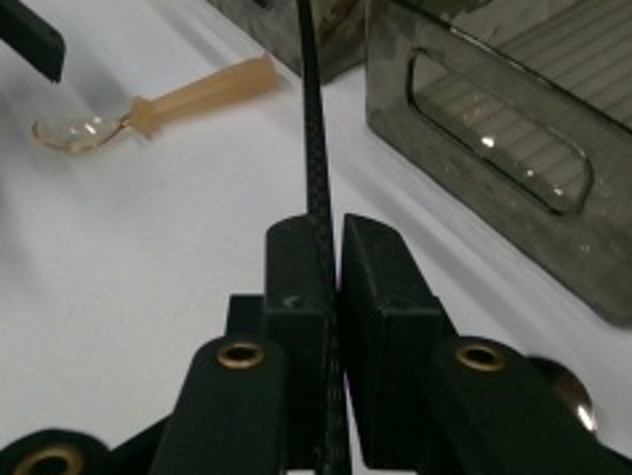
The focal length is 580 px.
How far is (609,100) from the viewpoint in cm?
28.7

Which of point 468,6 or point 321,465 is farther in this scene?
point 468,6

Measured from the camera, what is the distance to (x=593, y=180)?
186 millimetres

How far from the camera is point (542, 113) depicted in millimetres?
188

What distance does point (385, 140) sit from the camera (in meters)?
0.278

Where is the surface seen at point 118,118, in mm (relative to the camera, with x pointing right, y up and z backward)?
(-107, 64, -303)

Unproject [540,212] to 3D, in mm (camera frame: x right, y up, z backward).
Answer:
(79, 9, -213)

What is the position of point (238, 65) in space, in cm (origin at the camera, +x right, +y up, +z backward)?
(-4.1, 9.1, -30.1)

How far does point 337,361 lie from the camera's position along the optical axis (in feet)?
0.280

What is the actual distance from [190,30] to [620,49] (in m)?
0.243

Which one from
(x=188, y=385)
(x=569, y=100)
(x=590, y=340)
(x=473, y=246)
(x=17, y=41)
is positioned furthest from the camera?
(x=17, y=41)

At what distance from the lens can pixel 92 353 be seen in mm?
221

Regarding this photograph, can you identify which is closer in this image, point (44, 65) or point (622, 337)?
point (622, 337)

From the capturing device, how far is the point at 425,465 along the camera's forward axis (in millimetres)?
74

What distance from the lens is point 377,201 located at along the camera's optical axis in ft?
0.847

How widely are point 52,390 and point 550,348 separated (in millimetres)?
182

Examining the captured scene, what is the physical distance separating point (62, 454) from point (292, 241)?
46 mm

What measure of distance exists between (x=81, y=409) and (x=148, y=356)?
0.030 meters

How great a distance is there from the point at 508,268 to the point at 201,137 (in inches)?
6.32

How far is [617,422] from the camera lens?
0.634 feet

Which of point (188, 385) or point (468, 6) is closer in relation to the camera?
point (188, 385)

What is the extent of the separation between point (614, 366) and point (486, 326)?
4.2 centimetres

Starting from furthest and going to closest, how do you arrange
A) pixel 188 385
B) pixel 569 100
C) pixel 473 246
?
pixel 473 246 → pixel 569 100 → pixel 188 385
